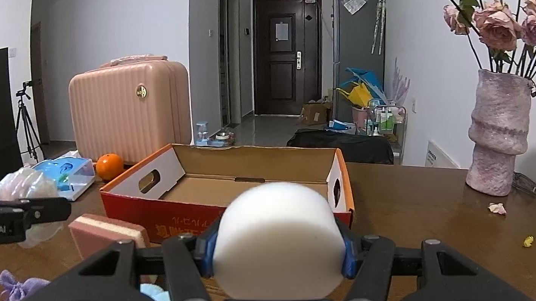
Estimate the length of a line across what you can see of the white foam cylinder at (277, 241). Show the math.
Real span ~ 4.6 cm
Edges: (216, 241), (343, 241)
Span in pixels = 343 - 216 = 127 px
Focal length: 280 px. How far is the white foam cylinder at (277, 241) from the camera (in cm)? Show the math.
Distance = focal length * real span / span in pixels = 280 * 4.6 / 127 = 10.1 cm
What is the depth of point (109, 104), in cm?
53.5
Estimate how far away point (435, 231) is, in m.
0.350
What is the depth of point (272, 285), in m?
0.101
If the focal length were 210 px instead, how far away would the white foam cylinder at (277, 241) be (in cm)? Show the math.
Distance = focal length * real span / span in pixels = 210 * 4.6 / 127 = 7.6 cm
